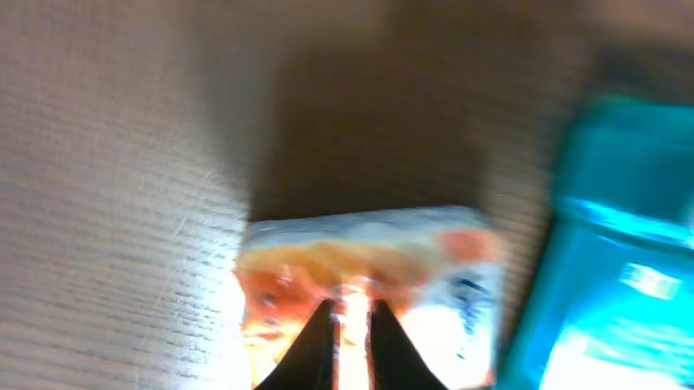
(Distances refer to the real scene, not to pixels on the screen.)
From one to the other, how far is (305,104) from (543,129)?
7.3 cm

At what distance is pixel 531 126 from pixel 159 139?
4.35 inches

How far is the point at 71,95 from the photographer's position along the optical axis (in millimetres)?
95

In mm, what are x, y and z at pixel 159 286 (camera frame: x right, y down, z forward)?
(-62, 30, 115)

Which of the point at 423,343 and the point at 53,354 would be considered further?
the point at 53,354

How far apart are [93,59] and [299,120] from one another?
56 millimetres

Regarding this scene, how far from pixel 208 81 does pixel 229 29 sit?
15mm

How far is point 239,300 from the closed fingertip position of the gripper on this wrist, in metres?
0.043

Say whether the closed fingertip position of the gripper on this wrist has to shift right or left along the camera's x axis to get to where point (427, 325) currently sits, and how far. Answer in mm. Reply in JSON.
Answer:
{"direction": "right", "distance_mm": 22}

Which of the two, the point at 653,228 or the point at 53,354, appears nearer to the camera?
the point at 653,228

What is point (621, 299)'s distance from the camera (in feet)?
0.299

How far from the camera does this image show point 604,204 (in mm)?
92

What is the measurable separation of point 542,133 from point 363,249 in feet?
0.221

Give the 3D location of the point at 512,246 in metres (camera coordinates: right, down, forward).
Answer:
(0.056, 0.017, 0.120)

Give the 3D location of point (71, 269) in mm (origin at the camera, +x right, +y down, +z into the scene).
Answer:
(-88, 23, 111)

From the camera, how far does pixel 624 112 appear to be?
0.097 m

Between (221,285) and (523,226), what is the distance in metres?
0.103

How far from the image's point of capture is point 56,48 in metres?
0.091

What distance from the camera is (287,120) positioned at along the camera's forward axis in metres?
0.101

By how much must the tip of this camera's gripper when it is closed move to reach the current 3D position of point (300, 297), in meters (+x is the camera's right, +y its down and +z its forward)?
(-0.012, -0.007, -0.003)

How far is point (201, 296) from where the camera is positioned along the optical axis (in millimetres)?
117

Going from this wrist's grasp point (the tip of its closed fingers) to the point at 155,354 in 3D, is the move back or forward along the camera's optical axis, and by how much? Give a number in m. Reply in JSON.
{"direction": "forward", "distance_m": 0.028}

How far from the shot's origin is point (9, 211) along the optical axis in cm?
10.4

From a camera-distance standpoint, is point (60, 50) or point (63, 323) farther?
point (63, 323)

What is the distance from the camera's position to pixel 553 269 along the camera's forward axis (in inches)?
4.22
